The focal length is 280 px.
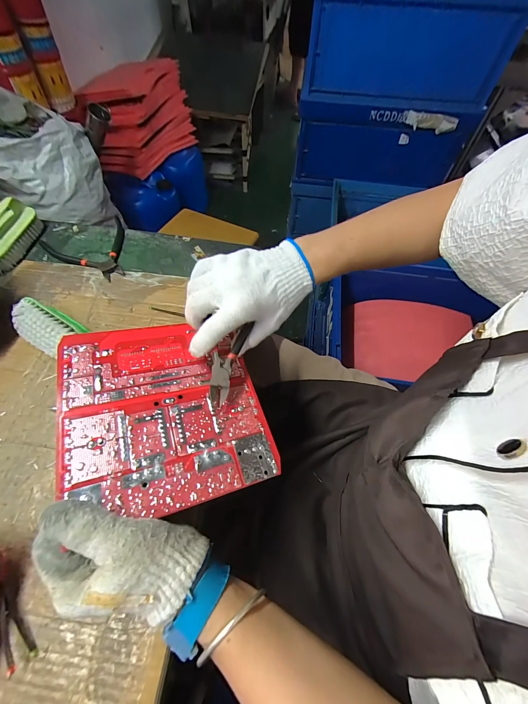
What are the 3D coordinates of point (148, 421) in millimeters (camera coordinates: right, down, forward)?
(-110, 67, 269)

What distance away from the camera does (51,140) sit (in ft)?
2.35

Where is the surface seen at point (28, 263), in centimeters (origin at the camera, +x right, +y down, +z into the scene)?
(-36.3, -13.7, 43.3)

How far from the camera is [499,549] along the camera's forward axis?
14.5cm

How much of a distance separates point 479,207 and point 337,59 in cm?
81.0

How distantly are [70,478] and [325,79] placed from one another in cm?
107.1

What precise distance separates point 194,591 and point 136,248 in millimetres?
460

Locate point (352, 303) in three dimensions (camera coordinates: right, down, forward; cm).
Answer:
(27.1, -14.9, 86.1)

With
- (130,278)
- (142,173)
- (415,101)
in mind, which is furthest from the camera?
(142,173)

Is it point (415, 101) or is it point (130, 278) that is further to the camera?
point (415, 101)

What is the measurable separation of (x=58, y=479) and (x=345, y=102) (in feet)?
3.63

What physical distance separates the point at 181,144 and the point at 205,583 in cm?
172.9

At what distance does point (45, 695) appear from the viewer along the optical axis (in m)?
0.21

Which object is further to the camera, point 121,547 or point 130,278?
point 130,278

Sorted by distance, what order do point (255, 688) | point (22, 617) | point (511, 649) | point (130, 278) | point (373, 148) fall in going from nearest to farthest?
point (511, 649), point (255, 688), point (22, 617), point (130, 278), point (373, 148)

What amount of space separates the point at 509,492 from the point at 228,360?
0.23 metres

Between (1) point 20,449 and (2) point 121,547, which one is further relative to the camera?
(1) point 20,449

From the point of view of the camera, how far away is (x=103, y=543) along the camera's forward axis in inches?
7.50

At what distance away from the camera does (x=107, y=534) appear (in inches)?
7.63

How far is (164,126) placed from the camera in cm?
127.2

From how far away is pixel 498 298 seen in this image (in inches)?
10.44

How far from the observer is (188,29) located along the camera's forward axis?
5.209 feet

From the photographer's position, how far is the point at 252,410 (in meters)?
0.30
